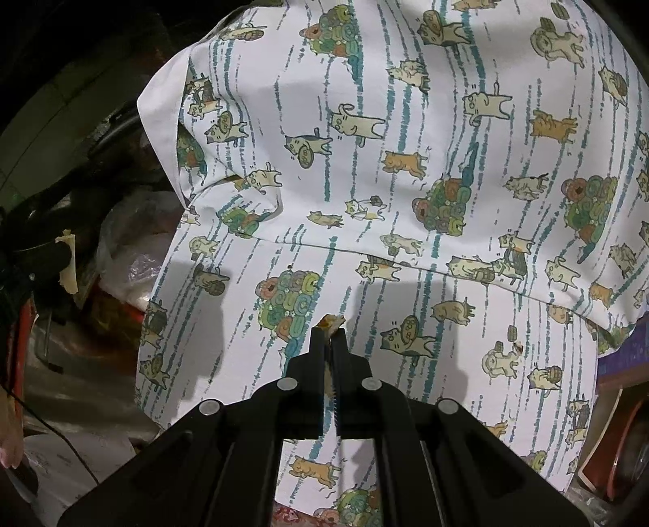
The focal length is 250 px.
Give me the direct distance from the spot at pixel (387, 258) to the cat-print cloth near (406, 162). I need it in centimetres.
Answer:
about 9.8 centimetres
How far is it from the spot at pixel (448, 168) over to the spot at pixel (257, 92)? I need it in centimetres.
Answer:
about 19.9 centimetres
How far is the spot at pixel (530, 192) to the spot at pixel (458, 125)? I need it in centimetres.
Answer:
about 8.8 centimetres
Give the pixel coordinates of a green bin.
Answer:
no green bin in view
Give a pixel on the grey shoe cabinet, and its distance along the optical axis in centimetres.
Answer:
no grey shoe cabinet visible
